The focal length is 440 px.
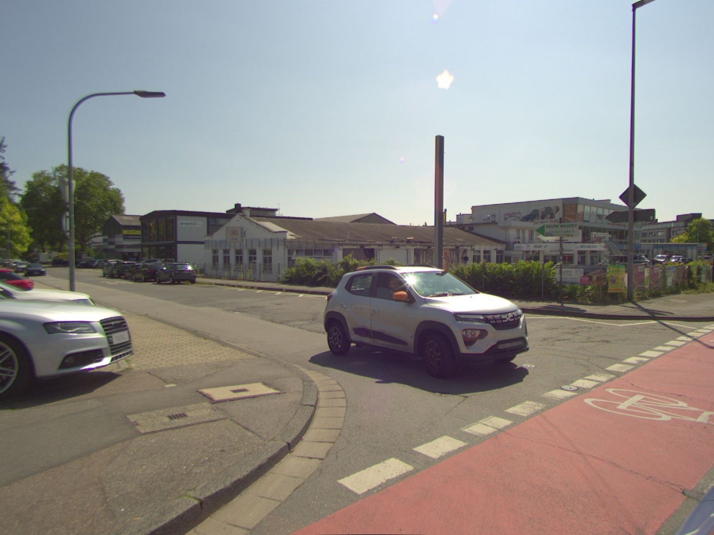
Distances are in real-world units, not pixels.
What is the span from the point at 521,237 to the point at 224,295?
164 ft

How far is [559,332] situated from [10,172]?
90157 millimetres

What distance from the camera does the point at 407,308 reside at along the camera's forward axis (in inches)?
253

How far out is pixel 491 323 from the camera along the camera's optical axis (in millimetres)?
5594

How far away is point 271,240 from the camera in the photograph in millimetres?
37798

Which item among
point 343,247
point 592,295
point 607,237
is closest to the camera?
point 592,295

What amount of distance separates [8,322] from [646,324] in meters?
11.1

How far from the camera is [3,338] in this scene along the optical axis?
14.2 ft

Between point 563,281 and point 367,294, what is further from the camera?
point 563,281

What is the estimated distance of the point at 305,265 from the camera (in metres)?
24.9

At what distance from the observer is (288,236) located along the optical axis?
120 ft

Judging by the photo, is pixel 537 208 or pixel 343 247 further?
pixel 537 208

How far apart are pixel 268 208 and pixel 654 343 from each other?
66437mm

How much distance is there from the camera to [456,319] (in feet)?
18.4

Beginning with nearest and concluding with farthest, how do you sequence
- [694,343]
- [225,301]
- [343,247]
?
[694,343]
[225,301]
[343,247]

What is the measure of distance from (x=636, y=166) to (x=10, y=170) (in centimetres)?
8960

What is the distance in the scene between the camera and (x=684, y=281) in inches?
707

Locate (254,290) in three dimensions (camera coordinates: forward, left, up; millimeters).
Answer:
(21715, 4976, -1085)

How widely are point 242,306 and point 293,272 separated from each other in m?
10.9

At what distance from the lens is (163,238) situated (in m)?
60.8

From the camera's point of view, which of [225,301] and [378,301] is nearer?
[378,301]

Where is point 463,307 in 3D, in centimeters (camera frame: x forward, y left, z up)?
(565, -137, -50)

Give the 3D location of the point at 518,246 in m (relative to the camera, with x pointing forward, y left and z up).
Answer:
(56.70, -20.97, 2.63)
